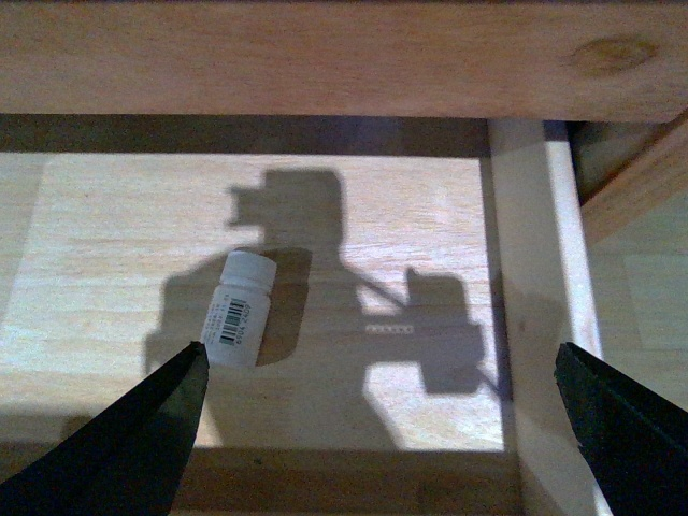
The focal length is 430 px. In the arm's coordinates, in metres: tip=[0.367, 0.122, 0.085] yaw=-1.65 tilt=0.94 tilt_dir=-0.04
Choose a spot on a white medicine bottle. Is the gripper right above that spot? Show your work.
White medicine bottle: at (240, 310)
Where the gripper would land: (371, 410)
Offset right in the image ≈ -0.064 m
Offset up in the image ≈ 0.044 m
Image right, in the arm's axes = (cos(yaw), sin(yaw)) = (cos(-1.65), sin(-1.65)) = (-0.079, -0.997)
Image up, in the arm's axes = (-sin(yaw), cos(yaw)) = (0.997, -0.079)
Move = offset right · image right + offset up · image up = -0.064 · (-0.079, -0.997) + 0.044 · (0.997, -0.079) = (0.049, 0.060) m
Target = tip + move = (0.367, 0.122) + (0.049, 0.060) = (0.416, 0.182) m
Distance to move = √(0.049² + 0.060²) = 0.077 m
Lined up (within 0.02 m)? 0.077 ≥ 0.02, so no
